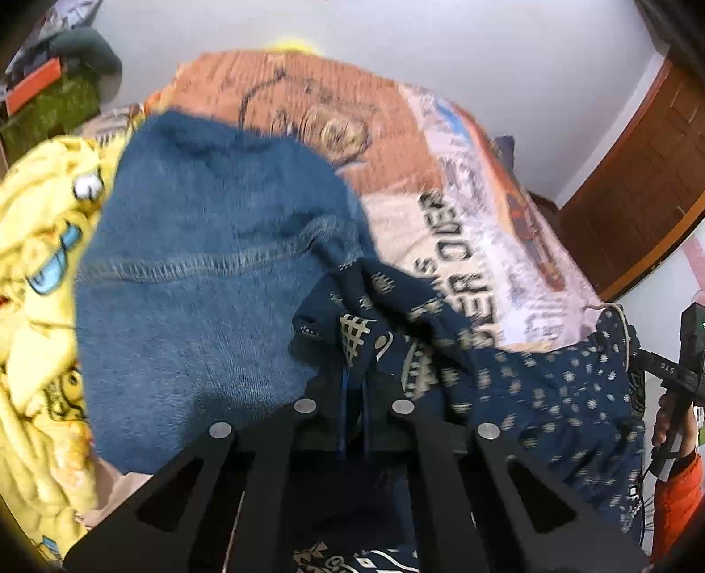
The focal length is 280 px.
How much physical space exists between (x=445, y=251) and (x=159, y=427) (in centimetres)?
28.7

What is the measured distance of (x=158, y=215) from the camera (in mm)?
149

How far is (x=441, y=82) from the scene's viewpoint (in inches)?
38.75

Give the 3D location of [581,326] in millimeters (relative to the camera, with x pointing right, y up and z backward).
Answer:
(313, -56, -275)

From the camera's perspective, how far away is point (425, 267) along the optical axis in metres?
0.266

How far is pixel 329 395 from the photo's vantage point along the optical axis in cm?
8.5

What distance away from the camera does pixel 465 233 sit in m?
0.294

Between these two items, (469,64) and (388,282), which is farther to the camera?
(469,64)

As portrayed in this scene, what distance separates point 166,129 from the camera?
0.162 metres

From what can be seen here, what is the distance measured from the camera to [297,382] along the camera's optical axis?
0.148m

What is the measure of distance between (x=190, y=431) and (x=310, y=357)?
82mm

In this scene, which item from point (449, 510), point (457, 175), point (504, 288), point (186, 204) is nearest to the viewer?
point (449, 510)

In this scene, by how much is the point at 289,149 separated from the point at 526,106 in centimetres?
160.4

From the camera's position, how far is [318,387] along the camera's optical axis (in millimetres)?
88

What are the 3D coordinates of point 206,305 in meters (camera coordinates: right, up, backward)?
(-0.088, -0.011, -0.149)

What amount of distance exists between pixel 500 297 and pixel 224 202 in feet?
0.868

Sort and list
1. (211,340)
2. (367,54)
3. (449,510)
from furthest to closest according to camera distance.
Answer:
1. (367,54)
2. (211,340)
3. (449,510)

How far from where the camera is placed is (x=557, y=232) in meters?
1.617

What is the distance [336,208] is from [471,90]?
1382mm

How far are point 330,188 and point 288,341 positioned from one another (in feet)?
0.359

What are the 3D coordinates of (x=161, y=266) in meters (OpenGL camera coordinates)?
(-0.120, 0.012, -0.142)

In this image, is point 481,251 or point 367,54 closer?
point 481,251

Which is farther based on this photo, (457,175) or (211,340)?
(457,175)
